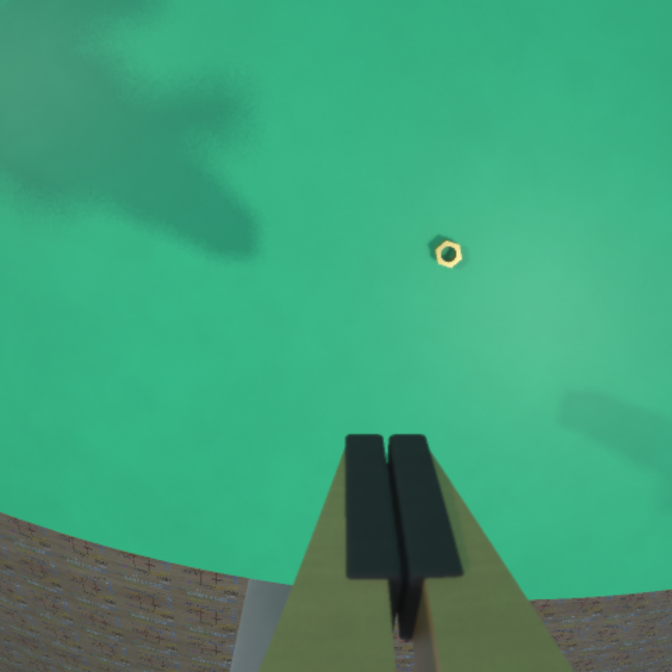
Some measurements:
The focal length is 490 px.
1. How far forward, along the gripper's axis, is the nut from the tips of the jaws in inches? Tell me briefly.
About 3.9 inches.
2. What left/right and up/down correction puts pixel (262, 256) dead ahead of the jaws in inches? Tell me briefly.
Needs 1.6 inches left and 1.1 inches up to point at pixel (262, 256).
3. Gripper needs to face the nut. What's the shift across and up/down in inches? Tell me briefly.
The offset is 1.3 inches right and 1.1 inches up.
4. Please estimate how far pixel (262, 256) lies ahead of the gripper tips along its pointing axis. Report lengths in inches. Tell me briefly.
Estimated 4.0 inches.
